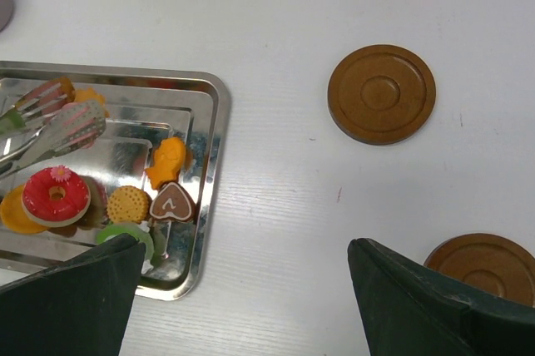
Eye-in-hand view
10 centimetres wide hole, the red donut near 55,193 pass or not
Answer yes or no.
Yes
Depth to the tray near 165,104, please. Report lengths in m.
0.424 metres
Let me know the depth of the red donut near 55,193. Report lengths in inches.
15.8 inches
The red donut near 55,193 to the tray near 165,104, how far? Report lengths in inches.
6.4 inches
